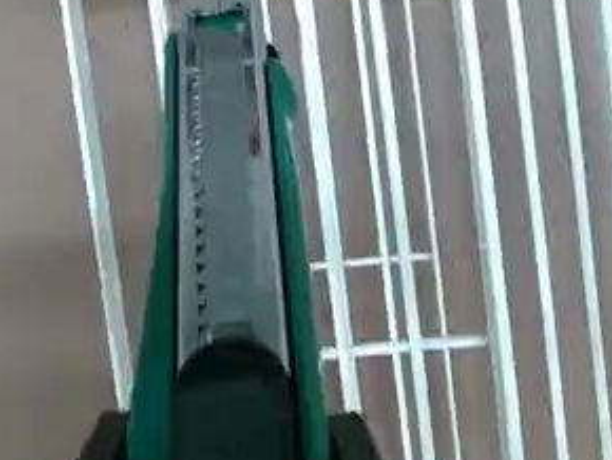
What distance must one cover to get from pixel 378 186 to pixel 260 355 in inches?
8.80

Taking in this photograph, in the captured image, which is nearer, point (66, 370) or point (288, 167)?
point (288, 167)

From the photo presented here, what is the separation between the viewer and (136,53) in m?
0.354

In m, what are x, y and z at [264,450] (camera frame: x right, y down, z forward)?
(-0.006, 0.034, 0.130)

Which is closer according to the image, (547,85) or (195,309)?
(195,309)

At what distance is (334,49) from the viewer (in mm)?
348

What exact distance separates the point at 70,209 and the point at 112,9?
0.091 meters

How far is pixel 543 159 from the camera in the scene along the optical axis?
35.6 centimetres

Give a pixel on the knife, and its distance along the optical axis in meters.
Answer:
(224,216), 0.159 meters

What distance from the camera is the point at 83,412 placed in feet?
1.240

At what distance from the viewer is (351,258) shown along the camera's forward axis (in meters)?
0.360

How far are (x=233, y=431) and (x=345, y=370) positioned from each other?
0.235 meters

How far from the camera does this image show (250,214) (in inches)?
6.23

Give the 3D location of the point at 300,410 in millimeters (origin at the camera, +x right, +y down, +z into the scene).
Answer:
(-1, 30, 140)

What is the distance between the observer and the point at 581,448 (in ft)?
1.230

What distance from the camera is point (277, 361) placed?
13.8cm

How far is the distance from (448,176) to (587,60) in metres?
0.078

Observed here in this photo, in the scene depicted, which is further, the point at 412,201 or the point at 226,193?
the point at 412,201
